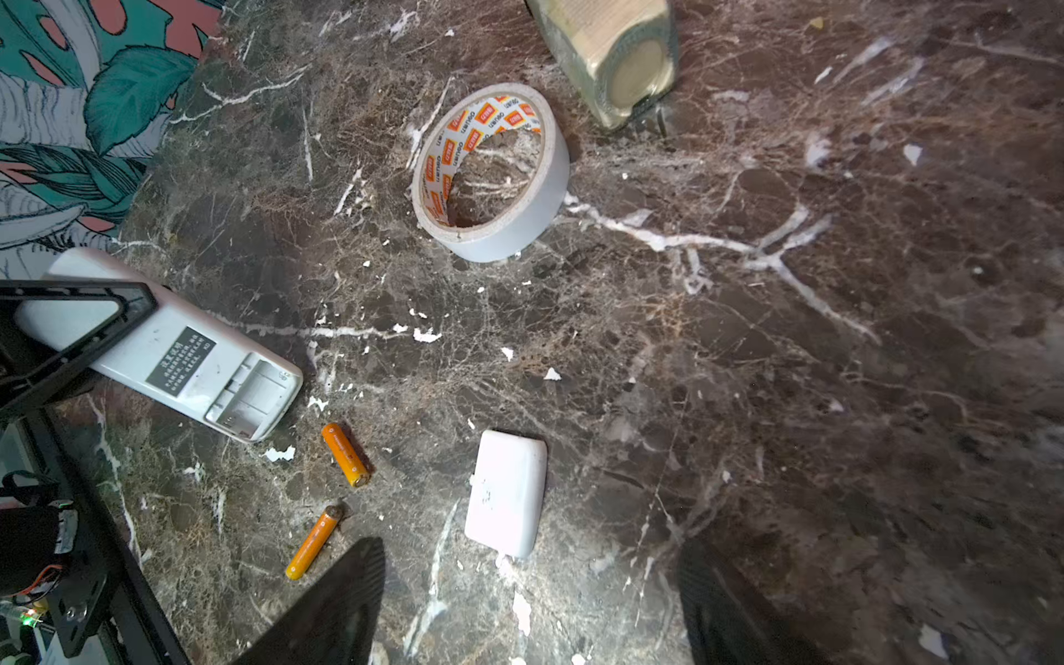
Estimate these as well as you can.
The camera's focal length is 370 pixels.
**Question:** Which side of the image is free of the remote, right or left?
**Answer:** right

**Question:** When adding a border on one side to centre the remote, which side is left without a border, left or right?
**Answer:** right

